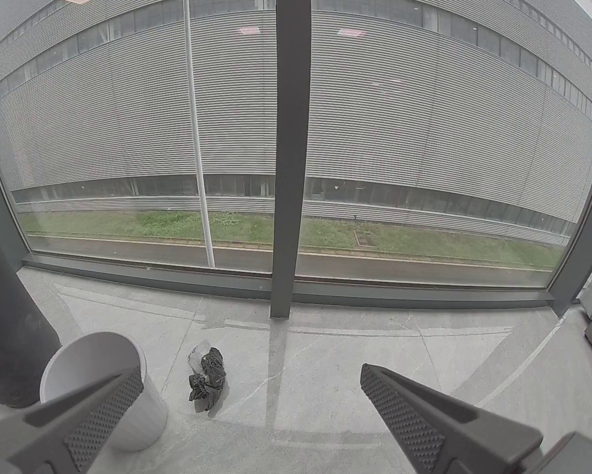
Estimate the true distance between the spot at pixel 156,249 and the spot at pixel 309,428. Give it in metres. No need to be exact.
0.79 meters
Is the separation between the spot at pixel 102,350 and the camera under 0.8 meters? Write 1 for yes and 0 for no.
1
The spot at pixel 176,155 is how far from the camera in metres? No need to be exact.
0.63 meters
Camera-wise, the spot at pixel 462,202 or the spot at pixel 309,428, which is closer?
the spot at pixel 309,428
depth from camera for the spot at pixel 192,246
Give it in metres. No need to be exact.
0.80 meters
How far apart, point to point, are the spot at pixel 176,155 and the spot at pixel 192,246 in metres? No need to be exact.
0.33 meters
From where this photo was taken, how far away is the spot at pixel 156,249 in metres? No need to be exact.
0.81 meters
